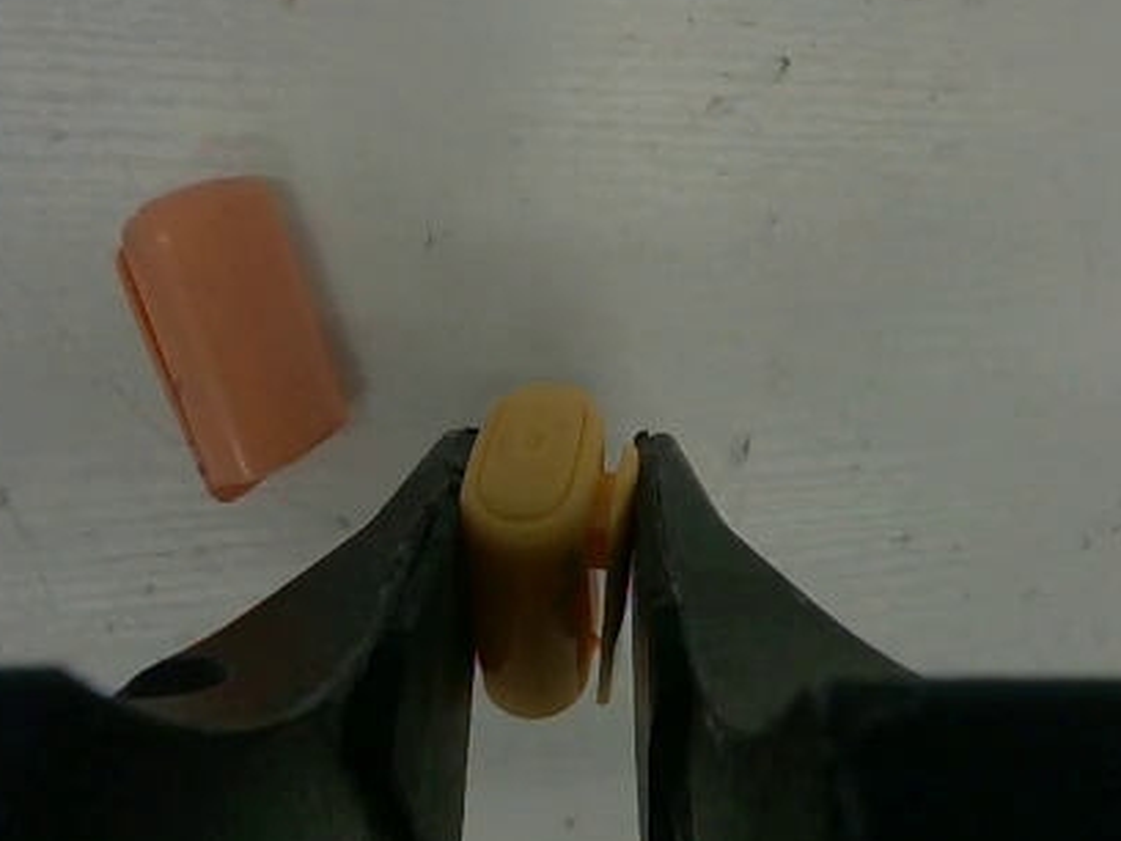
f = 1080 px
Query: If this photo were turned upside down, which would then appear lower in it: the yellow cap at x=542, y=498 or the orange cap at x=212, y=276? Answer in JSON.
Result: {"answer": "the orange cap"}
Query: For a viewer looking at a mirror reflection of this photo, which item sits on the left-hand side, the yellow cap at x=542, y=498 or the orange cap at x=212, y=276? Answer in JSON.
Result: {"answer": "the yellow cap"}
